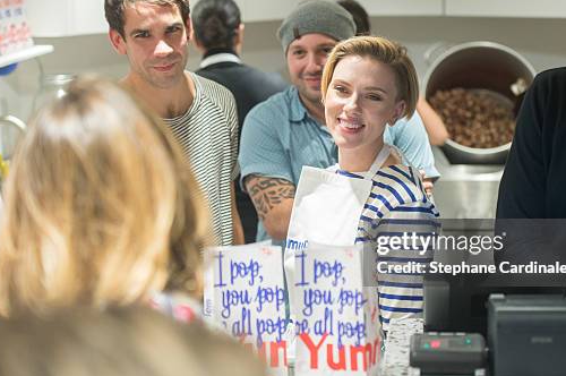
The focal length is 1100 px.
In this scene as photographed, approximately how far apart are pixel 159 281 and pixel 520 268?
51.1 inches

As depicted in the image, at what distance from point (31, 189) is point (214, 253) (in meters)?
0.77

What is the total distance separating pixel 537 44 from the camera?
5002mm

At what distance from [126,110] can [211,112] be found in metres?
1.68

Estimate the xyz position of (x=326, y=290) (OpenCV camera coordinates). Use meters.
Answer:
(0.07, 0.17, 1.81)

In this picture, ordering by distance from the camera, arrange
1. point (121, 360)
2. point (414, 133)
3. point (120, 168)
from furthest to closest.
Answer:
point (414, 133) → point (120, 168) → point (121, 360)

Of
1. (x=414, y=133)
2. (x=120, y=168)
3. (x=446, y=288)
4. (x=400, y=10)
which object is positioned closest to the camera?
(x=120, y=168)

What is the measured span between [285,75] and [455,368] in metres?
3.51

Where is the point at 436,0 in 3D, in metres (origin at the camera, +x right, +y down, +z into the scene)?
(0.64, -0.78, 4.58)

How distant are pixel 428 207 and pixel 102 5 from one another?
2124 mm

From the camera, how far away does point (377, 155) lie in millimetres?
2288

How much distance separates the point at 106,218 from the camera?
997mm

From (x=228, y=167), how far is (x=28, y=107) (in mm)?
1717

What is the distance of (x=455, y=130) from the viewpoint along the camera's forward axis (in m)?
4.23

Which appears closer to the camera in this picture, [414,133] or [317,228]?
[317,228]

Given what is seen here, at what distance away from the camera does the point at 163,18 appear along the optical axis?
2575 mm

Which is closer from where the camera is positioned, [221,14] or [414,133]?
[414,133]

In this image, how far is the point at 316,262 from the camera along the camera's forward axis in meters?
1.81

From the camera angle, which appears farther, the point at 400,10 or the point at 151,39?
the point at 400,10

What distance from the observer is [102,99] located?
107 cm

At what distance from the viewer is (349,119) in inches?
89.8

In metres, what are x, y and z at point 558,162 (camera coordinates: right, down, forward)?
(0.56, -0.05, 2.24)

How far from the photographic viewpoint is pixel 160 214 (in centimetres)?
101
